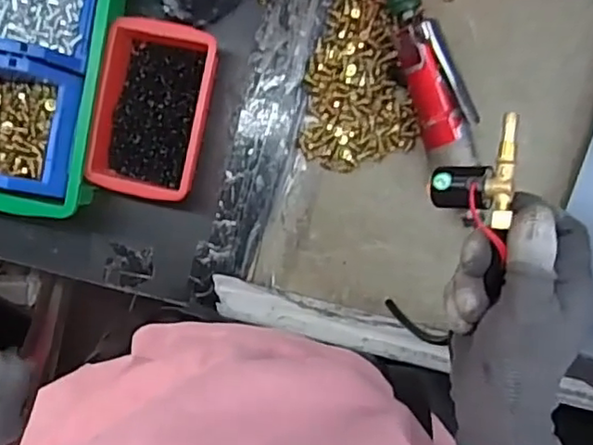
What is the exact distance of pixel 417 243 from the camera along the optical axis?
61.1 cm

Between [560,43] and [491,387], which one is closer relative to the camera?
[491,387]

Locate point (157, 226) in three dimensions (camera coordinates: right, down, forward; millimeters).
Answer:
(-139, 4, 611)

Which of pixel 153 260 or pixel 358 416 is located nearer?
pixel 358 416

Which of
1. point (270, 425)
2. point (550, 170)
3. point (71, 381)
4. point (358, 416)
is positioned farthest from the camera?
point (550, 170)

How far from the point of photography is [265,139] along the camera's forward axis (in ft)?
1.981

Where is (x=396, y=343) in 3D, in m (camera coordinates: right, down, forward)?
(0.097, 0.120, 0.629)

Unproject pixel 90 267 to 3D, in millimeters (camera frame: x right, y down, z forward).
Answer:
(-211, 46, 617)

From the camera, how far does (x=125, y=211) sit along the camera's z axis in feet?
2.005

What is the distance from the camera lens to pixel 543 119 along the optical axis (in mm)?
620

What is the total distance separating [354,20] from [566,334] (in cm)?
36.4

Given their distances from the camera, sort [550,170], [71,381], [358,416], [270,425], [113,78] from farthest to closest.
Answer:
[550,170] > [113,78] > [71,381] > [358,416] > [270,425]

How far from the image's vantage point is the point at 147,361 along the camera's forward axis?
0.418 meters

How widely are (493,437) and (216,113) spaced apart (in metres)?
0.386

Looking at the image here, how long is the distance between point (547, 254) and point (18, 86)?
1.477 feet

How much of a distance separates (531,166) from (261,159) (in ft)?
0.839

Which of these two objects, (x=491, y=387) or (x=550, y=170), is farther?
(x=550, y=170)

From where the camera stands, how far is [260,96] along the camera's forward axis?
0.603m

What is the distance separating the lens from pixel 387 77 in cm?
60.1

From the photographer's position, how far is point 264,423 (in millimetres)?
326

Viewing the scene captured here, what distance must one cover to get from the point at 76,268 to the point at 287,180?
234 millimetres

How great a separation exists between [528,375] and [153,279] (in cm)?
38.0

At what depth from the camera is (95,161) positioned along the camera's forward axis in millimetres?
560
